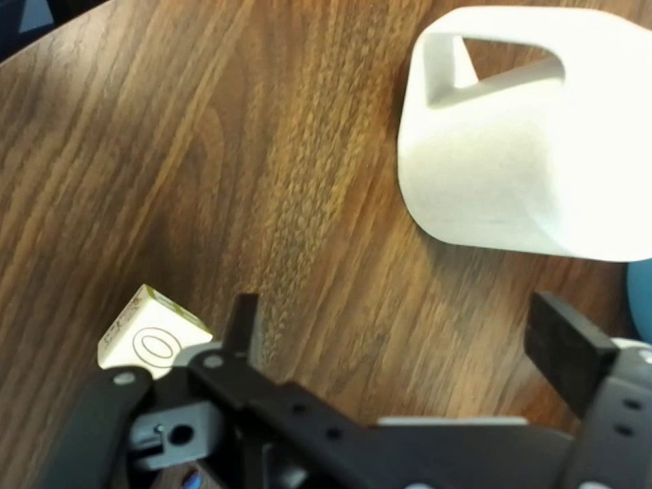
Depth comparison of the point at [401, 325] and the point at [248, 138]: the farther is the point at [401, 325].
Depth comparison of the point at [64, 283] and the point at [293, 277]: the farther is the point at [293, 277].
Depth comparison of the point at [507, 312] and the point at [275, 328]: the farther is the point at [507, 312].
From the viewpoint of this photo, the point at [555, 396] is 301 millimetres away.
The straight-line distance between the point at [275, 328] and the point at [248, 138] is 86 millimetres.
